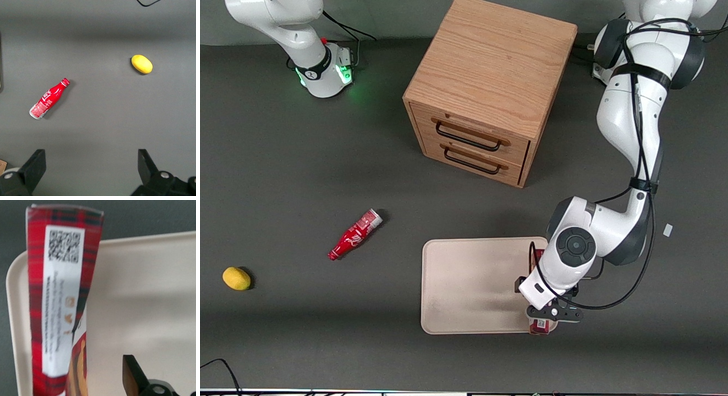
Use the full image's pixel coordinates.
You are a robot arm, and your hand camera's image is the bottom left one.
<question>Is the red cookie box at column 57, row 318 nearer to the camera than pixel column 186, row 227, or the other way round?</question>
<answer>The red cookie box at column 57, row 318</answer>
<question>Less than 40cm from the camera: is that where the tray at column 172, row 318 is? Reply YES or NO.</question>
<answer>YES</answer>
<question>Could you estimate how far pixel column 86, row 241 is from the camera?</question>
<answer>10.7cm</answer>
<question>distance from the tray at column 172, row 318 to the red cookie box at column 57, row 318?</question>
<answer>16.5cm</answer>
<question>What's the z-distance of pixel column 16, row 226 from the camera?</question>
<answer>21.6cm</answer>
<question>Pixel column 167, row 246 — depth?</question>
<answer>23.5cm</answer>
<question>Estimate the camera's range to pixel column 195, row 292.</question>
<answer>24.1cm</answer>
